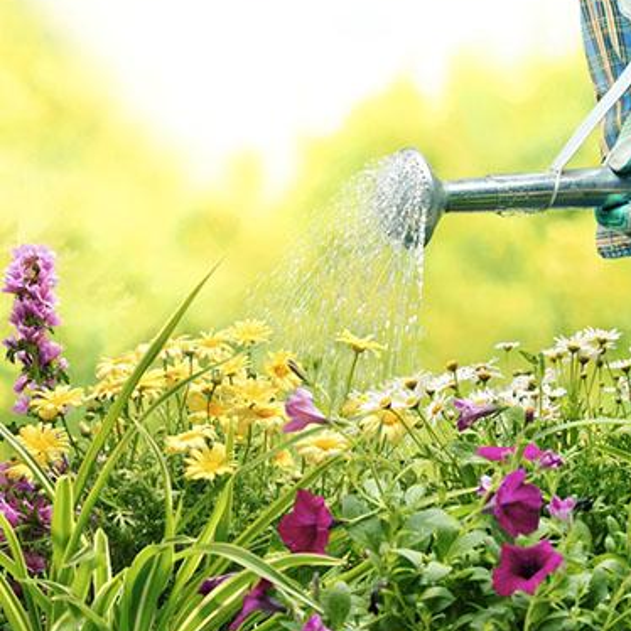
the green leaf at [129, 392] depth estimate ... 176 centimeters
